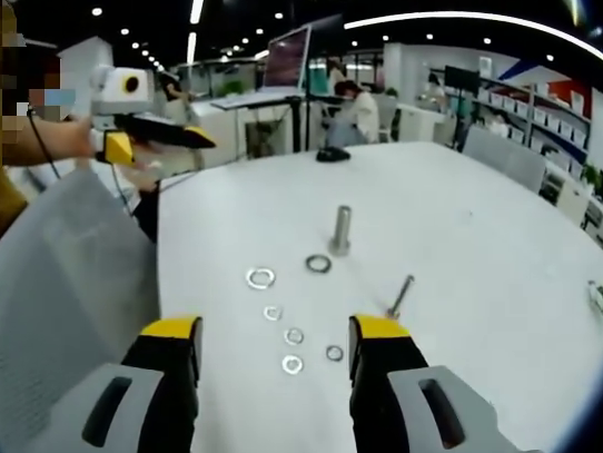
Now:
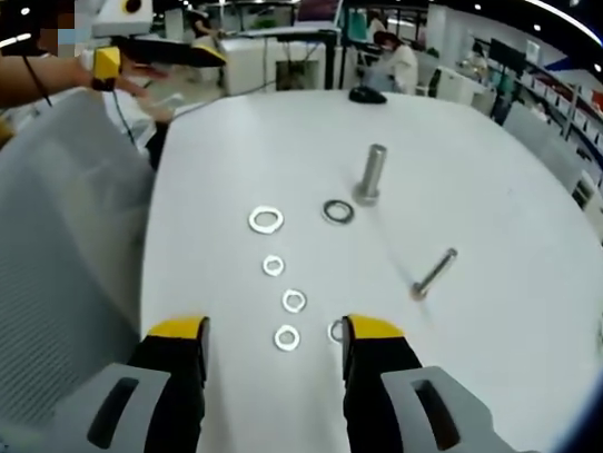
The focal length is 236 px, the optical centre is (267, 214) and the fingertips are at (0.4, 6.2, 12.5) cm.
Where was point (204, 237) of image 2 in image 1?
[210, 296]
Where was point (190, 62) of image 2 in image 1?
[186, 144]
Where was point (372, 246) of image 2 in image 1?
[349, 287]
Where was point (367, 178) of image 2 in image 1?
[338, 234]
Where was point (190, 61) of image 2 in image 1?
[186, 143]
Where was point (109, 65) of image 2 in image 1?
[121, 152]
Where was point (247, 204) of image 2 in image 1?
[241, 265]
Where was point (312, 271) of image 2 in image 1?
[304, 312]
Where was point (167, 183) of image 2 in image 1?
[168, 255]
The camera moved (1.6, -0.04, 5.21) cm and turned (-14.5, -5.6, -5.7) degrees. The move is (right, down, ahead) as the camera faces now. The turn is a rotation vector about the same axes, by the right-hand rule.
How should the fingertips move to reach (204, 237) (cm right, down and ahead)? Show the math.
Same point in image 1: (210, 296)
Lens distortion: too large to triangulate
Estimated depth ≈ 22.0 cm
Right of the camera ≈ -6.1 cm
Down from the camera ≈ 2.3 cm
Offset = (right, down, depth) - fingertips = (-6.1, 2.3, 22.0) - (0.4, 6.2, 12.5) = (-6.5, -3.9, 9.5) cm
Would the fingertips close on that exact spot? no
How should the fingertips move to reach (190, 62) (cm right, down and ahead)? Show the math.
Same point in image 1: (186, 144)
Lens distortion: too large to triangulate
Estimated depth ≈ 21.1 cm
Right of the camera ≈ -8.5 cm
Down from the camera ≈ -16.7 cm
Offset = (right, down, depth) - fingertips = (-8.5, -16.7, 21.1) - (0.4, 6.2, 12.5) = (-8.9, -22.9, 8.6) cm
Would the fingertips close on that exact spot? no
